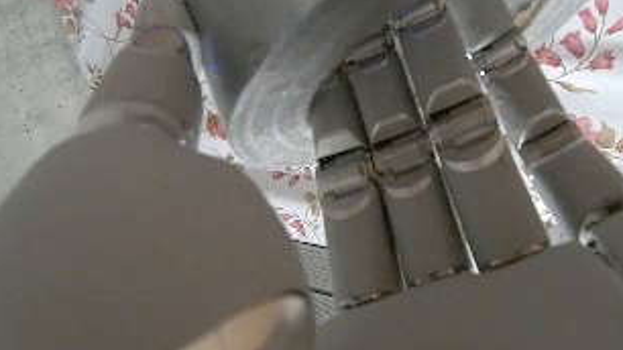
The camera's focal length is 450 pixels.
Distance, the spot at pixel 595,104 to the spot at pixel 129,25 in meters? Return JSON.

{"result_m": 0.645}

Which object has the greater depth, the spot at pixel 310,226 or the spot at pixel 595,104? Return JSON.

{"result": "spot at pixel 310,226"}

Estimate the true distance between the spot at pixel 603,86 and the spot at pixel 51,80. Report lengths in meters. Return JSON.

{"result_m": 0.926}

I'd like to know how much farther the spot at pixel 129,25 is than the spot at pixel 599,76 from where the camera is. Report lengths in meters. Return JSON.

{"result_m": 0.236}

